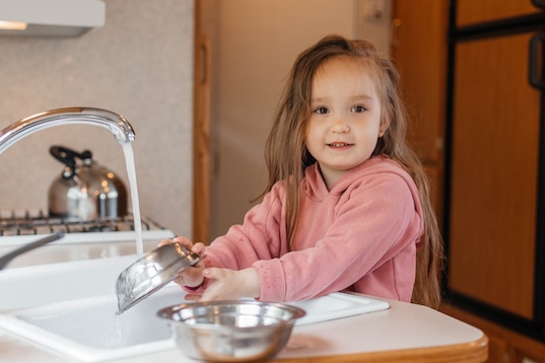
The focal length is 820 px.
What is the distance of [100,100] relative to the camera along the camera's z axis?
2.45 metres

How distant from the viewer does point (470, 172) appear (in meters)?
3.05

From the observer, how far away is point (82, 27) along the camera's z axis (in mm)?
2115

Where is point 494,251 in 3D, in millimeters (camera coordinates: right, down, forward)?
(783, 248, 2903)

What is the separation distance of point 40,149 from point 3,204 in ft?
0.63

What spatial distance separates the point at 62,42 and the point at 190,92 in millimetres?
403

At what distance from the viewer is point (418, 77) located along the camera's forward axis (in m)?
3.42

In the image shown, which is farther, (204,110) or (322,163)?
(204,110)

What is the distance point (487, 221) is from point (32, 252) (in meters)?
1.79

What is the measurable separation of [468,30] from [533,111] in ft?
1.75

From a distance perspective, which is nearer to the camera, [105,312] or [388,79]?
[105,312]

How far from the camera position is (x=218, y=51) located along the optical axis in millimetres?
3460

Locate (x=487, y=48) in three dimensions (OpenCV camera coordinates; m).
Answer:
(0.77, -0.48, 2.94)

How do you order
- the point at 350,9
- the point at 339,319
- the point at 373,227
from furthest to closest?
the point at 350,9, the point at 373,227, the point at 339,319

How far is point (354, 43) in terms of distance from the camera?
4.80ft

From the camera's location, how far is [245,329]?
2.60 feet

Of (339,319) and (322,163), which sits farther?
(322,163)

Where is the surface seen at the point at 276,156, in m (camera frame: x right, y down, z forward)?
(0.01, -0.05, 1.53)

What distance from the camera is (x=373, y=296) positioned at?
1199 millimetres

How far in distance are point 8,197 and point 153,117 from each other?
0.49 metres

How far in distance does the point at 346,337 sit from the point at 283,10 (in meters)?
2.77

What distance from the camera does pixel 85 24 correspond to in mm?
1936

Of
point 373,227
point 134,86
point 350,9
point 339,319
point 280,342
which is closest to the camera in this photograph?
point 280,342
